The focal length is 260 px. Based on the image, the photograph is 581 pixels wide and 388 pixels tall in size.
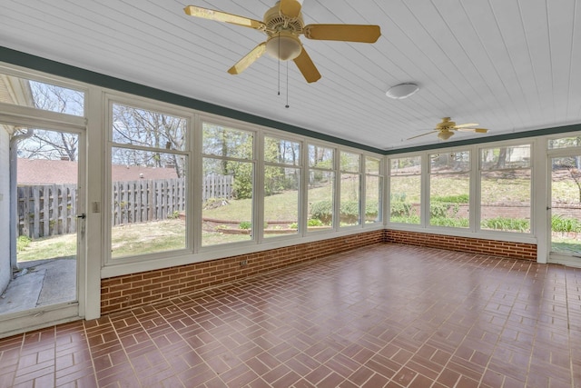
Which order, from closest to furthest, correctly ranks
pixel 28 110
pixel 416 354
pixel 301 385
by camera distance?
pixel 301 385
pixel 416 354
pixel 28 110

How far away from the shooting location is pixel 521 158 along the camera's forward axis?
5645 mm

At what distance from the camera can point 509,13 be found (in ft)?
6.66

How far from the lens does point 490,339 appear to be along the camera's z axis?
96.6 inches

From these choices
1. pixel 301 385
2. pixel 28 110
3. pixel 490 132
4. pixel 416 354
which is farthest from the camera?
pixel 490 132

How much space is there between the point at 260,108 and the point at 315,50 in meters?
1.87

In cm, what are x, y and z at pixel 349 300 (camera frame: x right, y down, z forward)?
(77, 138, 340)

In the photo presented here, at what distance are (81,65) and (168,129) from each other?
1081mm

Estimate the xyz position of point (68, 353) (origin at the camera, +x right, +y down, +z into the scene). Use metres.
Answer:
(-1.94, 1.39, 2.27)

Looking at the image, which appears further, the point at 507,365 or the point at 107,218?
the point at 107,218

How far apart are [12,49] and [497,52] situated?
473 cm

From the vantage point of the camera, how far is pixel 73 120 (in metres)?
2.86

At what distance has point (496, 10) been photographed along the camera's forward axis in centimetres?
200

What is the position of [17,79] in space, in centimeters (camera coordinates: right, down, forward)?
(-270, -113, 258)

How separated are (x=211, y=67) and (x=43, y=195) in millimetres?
2268

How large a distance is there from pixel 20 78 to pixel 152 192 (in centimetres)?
165

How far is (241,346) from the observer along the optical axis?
2.35 meters

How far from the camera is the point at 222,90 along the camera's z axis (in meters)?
3.55

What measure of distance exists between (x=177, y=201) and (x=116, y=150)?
96 cm

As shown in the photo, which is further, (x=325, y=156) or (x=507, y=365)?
(x=325, y=156)

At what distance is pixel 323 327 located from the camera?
2693 millimetres

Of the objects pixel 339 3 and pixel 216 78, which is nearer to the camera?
pixel 339 3

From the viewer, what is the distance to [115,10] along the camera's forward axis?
6.57 feet
